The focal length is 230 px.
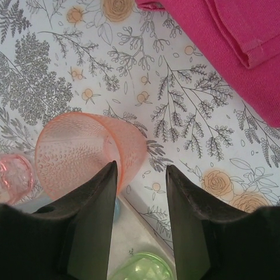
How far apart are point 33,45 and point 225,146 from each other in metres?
0.264

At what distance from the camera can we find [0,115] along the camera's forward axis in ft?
1.054

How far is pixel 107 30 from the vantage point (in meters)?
0.258

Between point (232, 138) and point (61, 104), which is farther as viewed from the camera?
point (61, 104)

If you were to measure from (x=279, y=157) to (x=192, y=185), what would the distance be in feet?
0.505

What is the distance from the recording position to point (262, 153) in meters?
0.218

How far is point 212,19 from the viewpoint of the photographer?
0.187 metres

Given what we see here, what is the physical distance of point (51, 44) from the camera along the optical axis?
0.284 meters

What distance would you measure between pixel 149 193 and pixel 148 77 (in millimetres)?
128

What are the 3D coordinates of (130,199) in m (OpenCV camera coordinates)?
(-0.011, 0.069, 0.268)

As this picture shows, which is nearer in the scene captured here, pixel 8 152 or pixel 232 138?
pixel 232 138

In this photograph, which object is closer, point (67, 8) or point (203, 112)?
point (203, 112)

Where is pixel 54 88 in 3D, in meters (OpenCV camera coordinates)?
(-0.107, -0.064, 0.288)

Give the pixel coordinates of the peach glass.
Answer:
[81, 154]

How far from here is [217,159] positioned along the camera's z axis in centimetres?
23.2

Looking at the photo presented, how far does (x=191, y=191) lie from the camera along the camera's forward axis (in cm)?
9.5

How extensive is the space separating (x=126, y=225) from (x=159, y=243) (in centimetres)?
4.2

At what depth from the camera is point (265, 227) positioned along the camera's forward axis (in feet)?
0.112
